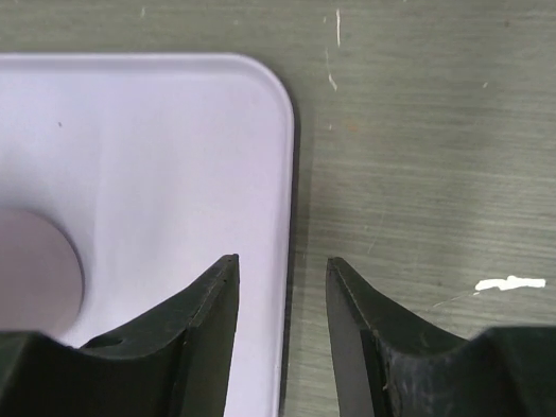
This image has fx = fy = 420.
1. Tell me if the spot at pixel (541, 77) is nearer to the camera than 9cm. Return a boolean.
false
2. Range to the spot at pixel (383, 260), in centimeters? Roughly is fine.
21
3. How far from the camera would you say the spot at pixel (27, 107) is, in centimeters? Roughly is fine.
24
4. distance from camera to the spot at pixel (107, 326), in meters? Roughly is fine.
0.24
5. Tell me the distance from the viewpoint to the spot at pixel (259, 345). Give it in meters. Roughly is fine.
0.22
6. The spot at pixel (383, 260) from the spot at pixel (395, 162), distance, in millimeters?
49
